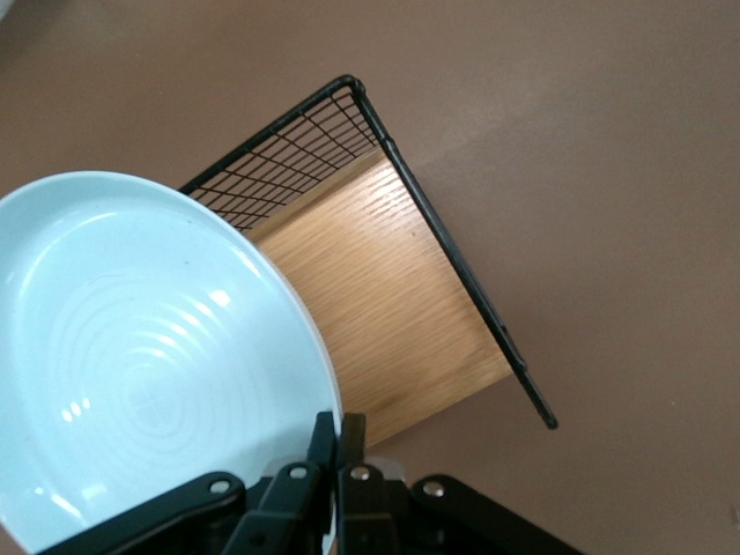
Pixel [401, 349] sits 26.9 cm from the camera.
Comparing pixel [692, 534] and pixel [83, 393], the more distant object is pixel [692, 534].
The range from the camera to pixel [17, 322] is 18.7 cm.
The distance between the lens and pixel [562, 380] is 40.8 cm.
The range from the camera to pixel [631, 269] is 38.9 cm.
